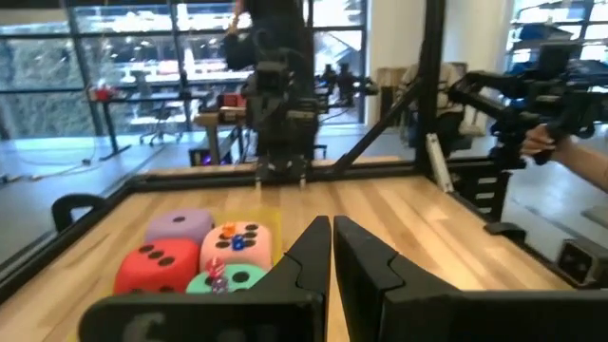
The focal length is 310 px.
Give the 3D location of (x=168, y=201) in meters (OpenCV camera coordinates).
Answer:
(-0.305, 0.062, 0.682)

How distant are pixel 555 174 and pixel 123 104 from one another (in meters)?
5.374

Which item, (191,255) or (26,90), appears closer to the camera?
(191,255)

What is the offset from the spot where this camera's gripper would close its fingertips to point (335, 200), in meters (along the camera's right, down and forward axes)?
(0.053, 0.039, 0.547)

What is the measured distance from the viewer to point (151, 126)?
4.391m

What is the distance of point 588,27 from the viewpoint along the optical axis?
3.558m

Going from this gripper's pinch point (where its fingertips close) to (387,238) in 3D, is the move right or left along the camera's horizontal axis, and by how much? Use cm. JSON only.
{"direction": "right", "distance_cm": 12.4}

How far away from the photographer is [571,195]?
8.732 feet

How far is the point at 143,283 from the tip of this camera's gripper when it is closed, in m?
0.275

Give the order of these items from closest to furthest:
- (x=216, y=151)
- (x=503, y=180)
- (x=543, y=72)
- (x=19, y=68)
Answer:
(x=543, y=72)
(x=503, y=180)
(x=216, y=151)
(x=19, y=68)

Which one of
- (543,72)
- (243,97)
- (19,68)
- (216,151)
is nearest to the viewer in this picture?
(243,97)

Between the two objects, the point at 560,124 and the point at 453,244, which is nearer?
the point at 453,244

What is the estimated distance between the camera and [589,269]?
36.2 centimetres

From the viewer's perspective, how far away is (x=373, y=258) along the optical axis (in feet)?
0.237

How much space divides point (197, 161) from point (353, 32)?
10.152 feet

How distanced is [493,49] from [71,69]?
5.595 m

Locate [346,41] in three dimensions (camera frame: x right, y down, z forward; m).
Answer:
(0.579, -1.907, 4.418)

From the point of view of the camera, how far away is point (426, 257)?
45.4 cm

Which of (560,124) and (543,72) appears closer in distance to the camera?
(560,124)

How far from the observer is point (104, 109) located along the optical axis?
4203mm

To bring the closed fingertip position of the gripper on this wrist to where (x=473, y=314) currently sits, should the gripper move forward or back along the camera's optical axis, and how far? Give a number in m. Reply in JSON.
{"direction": "back", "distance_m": 0.074}

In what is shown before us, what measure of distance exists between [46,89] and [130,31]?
1.482m

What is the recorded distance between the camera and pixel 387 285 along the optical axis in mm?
61

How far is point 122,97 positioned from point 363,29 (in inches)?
135.57

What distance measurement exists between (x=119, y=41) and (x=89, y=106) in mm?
1010

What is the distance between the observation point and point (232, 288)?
0.282 meters

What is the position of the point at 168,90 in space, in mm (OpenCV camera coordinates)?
(-1892, -1145, 4220)
